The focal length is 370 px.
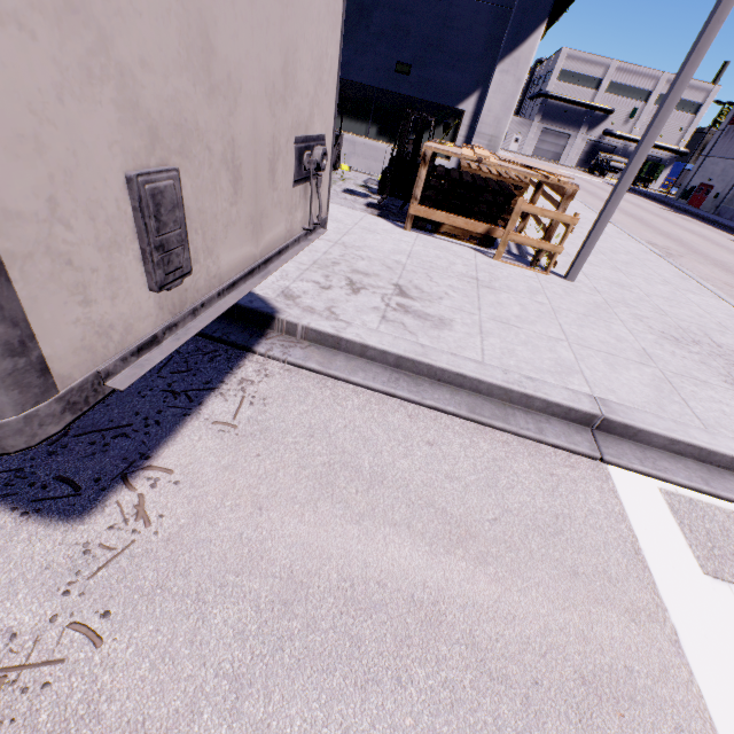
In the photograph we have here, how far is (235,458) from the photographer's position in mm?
2758

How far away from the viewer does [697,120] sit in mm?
59562

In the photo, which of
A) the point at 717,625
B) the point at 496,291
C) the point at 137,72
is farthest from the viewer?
the point at 496,291

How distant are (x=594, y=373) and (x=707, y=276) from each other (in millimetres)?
11832

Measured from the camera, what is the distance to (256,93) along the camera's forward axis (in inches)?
60.6

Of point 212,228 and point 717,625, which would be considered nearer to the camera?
point 212,228

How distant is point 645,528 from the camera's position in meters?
3.05

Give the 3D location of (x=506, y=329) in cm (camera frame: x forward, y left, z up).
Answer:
(495, -188, 50)

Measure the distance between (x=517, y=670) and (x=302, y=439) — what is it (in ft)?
6.61

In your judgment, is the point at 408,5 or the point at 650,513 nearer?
the point at 650,513

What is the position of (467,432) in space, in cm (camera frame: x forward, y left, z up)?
(353, -97, -63)

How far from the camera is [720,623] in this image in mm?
2520

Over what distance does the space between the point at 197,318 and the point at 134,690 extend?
1.72 metres

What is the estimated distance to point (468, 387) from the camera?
12.9 ft

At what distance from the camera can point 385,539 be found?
2494 mm

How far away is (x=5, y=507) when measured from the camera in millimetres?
2158

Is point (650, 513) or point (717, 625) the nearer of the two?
point (717, 625)

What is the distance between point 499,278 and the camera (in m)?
6.64

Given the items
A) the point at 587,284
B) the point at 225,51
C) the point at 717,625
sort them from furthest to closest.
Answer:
the point at 587,284
the point at 717,625
the point at 225,51

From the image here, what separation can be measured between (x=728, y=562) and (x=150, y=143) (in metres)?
4.58

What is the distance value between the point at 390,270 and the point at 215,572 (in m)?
4.76

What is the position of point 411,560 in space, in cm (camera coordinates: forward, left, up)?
(242, -29, -127)

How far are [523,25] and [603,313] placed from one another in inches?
382
